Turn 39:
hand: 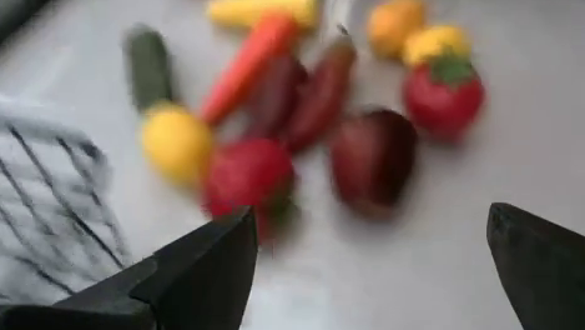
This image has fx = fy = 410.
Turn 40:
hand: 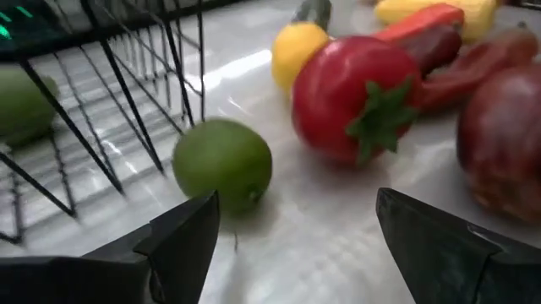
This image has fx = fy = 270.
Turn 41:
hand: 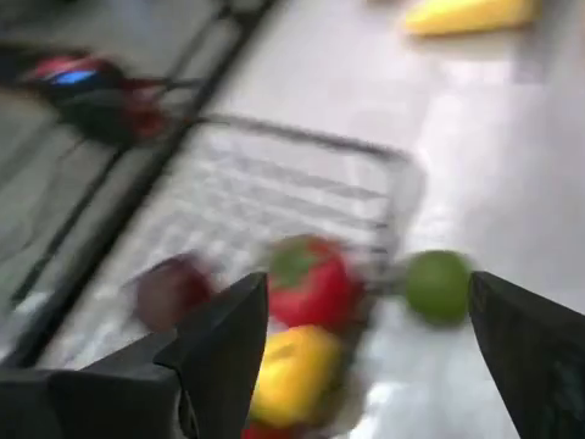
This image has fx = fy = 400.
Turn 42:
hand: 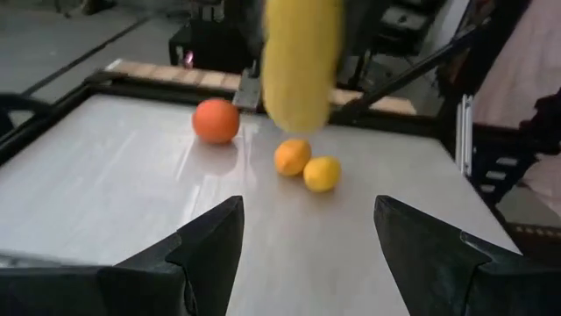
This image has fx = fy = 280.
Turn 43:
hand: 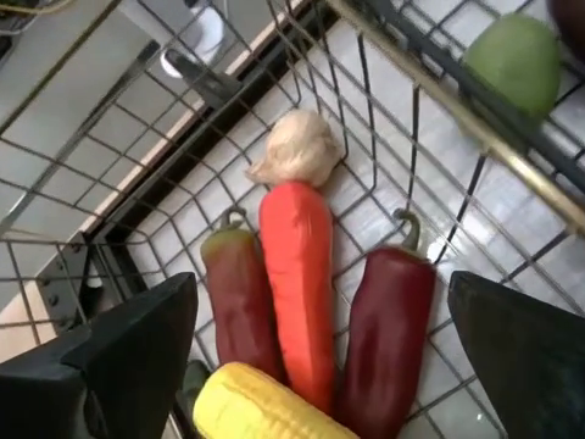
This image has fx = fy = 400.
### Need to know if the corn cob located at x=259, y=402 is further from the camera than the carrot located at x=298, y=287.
No

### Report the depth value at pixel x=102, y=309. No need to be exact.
Around 289 mm.

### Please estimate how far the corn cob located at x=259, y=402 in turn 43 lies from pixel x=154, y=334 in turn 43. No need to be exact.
Straight line: 118 mm.

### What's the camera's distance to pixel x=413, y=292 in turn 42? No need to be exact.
Looks like 81 mm.

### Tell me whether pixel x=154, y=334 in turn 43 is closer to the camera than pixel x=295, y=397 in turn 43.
Yes

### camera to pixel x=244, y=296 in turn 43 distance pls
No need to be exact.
About 228 mm from the camera.

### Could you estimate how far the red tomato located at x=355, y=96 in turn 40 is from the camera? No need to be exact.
It's roughly 131 mm from the lens.

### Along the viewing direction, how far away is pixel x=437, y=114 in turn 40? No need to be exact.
I'd say 209 mm.

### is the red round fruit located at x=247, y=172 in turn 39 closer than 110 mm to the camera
No

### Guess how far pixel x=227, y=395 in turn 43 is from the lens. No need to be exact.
Close to 185 mm.

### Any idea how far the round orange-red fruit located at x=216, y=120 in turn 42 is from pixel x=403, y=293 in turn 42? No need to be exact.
402 mm or so.

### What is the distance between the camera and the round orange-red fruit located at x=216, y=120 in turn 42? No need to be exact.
Somewhere near 448 mm.

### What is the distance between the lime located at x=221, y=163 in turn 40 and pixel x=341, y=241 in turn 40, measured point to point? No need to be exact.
Around 70 mm, point to point.

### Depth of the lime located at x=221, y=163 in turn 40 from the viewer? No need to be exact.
122 mm or so.

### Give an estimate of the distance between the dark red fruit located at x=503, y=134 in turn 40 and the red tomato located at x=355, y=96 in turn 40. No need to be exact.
63 mm

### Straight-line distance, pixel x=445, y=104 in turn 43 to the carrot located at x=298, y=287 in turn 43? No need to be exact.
Straight line: 127 mm.

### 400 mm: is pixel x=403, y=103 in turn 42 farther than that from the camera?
Yes

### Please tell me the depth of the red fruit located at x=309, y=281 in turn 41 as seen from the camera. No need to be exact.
Looks like 241 mm.

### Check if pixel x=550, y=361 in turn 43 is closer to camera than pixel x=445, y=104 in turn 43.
Yes

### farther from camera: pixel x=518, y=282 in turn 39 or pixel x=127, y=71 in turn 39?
Probably pixel x=127, y=71 in turn 39.

